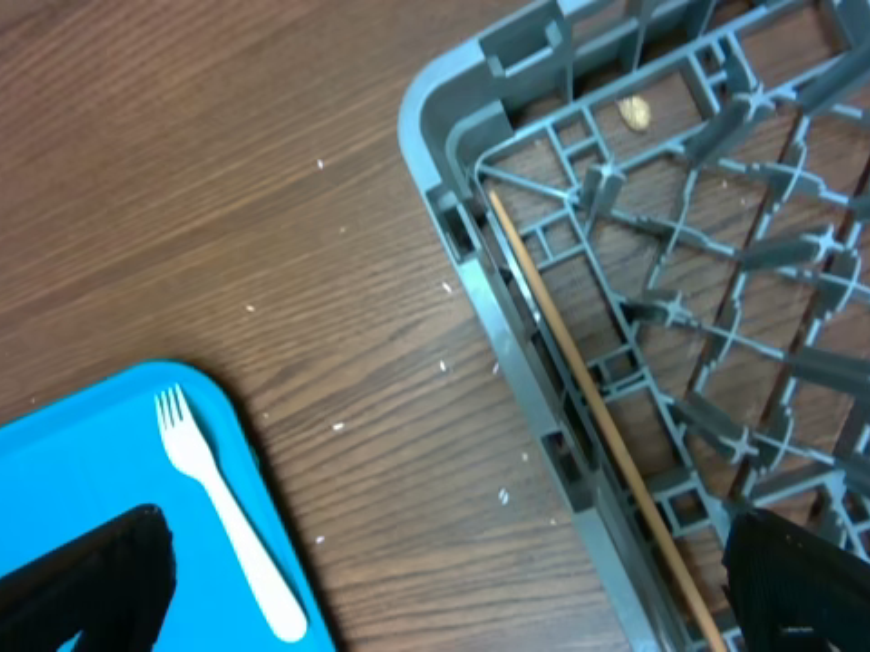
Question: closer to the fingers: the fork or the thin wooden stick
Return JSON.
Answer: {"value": "thin wooden stick"}

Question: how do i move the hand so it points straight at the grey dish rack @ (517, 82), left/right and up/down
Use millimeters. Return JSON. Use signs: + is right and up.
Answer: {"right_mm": 26, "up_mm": 62}

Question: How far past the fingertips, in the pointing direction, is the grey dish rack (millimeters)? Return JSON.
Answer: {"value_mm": 180}

